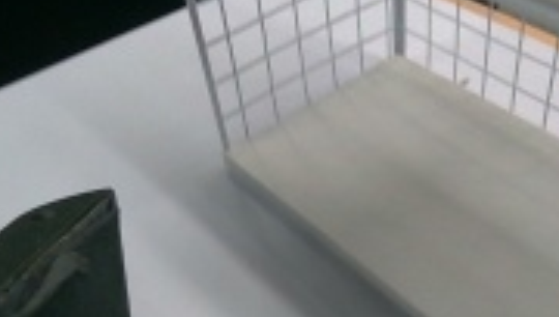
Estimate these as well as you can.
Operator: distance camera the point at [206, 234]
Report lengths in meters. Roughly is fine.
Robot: I'd say 0.40 meters.
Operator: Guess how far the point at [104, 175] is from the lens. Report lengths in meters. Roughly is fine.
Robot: 0.46 meters, roughly.
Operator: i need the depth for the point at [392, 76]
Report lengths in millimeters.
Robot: Around 467 millimeters.
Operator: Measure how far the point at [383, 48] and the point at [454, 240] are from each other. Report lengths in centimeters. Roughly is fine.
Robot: About 21 centimeters.
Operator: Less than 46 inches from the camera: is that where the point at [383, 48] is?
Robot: yes
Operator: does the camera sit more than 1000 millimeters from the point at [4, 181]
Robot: no
